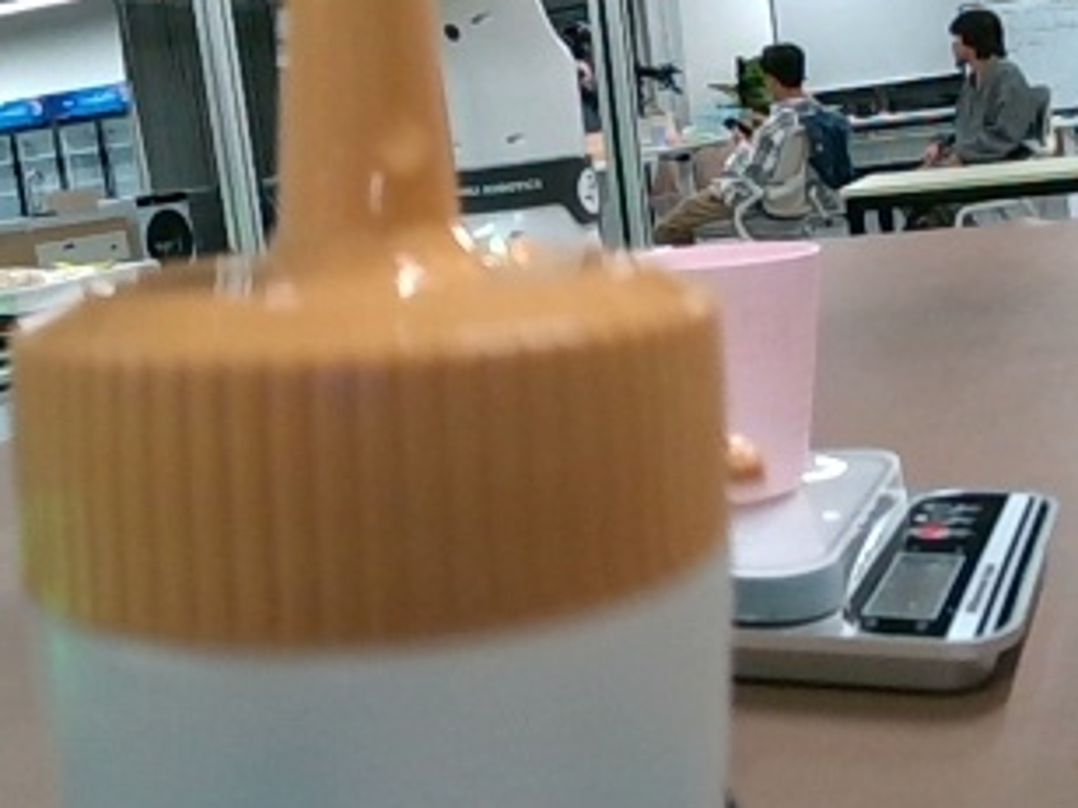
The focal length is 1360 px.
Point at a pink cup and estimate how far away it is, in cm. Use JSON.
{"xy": [761, 285], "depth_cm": 43.8}
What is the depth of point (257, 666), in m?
0.080
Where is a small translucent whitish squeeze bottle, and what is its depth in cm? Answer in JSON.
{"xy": [372, 508], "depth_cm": 8.1}
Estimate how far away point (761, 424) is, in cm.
45.1
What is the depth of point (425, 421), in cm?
8.1
